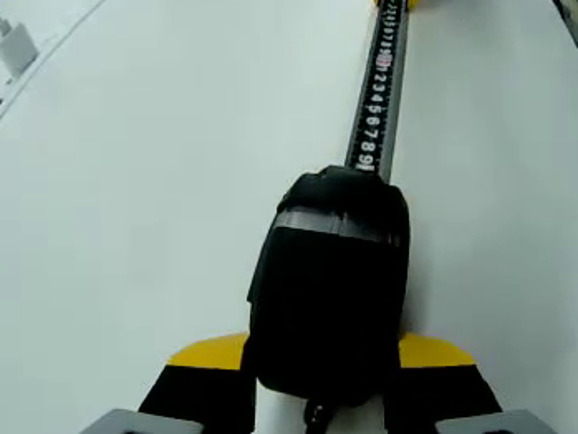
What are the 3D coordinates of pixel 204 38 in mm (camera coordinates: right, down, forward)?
(-81, -159, 285)

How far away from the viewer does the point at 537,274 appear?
0.169 meters

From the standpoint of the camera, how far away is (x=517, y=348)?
0.153 metres

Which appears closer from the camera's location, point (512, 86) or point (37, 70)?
point (512, 86)

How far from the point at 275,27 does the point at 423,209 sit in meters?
0.209

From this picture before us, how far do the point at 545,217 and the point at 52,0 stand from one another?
0.719 m

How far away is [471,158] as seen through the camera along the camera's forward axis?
206mm

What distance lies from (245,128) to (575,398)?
275 millimetres

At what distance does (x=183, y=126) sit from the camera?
0.239 meters

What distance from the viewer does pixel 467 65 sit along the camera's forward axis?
0.244 m

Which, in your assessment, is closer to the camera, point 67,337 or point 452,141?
point 67,337

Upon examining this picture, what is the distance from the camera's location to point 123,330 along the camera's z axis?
0.179 m

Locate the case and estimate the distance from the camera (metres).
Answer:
(327, 274), 0.095 metres

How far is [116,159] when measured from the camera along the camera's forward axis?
0.232 m

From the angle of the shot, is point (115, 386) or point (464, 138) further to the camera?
point (464, 138)

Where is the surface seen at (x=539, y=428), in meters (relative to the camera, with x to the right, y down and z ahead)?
(0.051, 0.049, 0.051)

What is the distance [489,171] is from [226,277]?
0.176 meters

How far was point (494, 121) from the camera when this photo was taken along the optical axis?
21.7 cm
